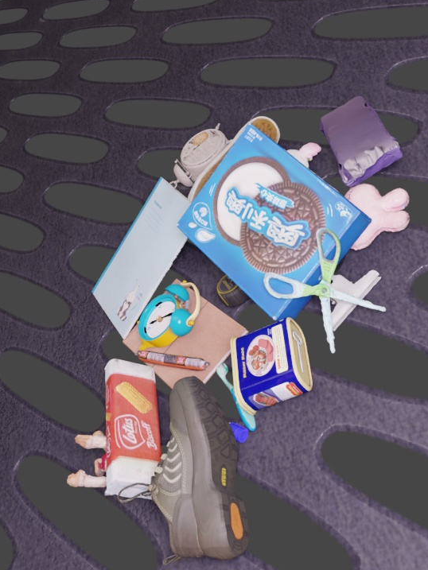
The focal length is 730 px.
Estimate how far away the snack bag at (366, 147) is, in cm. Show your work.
Opposite edges: (339, 106), (377, 172)
Physical span ≈ 11.9 cm
Span in the image = √((377 − 339)² + (172 − 106)²) = 76 px
Depth = focal length × physical span ÷ span in the image = 730 × 11.9 ÷ 76 = 114.3 cm
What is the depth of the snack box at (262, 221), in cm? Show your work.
Opposite edges: (219, 163), (341, 259)
Physical span ≈ 22.9 cm
Span in the image = √((341 − 219)² + (259 − 163)²) = 155 px
Depth = focal length × physical span ÷ span in the image = 730 × 22.9 ÷ 155 = 107.9 cm
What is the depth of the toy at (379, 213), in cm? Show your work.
Opposite edges: (361, 183), (360, 249)
Physical span ≈ 9.7 cm
Span in the image = √((361 − 360)² + (249 − 183)²) = 66 px
Depth = focal length × physical span ÷ span in the image = 730 × 9.7 ÷ 66 = 107.3 cm
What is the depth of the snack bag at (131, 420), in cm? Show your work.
Opposite edges: (135, 362), (129, 499)
Physical span ≈ 19.8 cm
Span in the image = √((135 − 129)² + (499 − 362)²) = 137 px
Depth = focal length × physical span ÷ span in the image = 730 × 19.8 ÷ 137 = 105.5 cm
